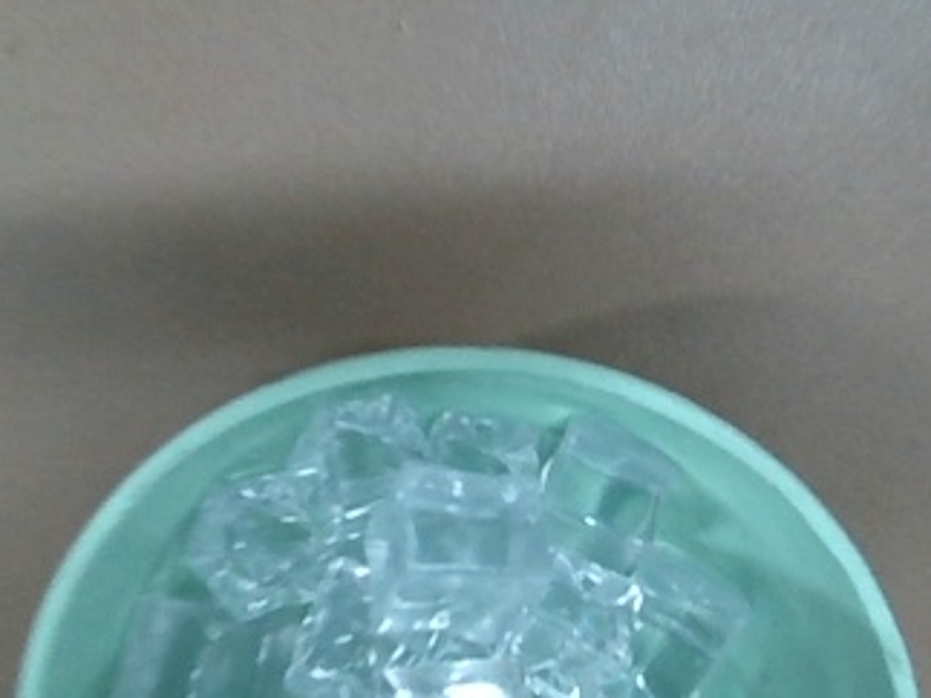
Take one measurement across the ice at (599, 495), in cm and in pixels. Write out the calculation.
True size ~ 2.1 cm
Edge pixels: (545, 468), (655, 523)
Size in the image = sqrt((655 - 545)**2 + (523 - 468)**2) = 123 px
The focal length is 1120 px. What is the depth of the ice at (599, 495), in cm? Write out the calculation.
Distance from the camera = focal length * true size / size in the image = 1120 * 2.1 / 123 = 19.1 cm
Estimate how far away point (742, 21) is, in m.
0.19
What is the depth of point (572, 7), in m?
0.19
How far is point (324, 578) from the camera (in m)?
0.18
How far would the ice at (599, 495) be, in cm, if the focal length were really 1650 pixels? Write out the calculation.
Distance from the camera = focal length * true size / size in the image = 1650 * 2.1 / 123 = 28.2 cm
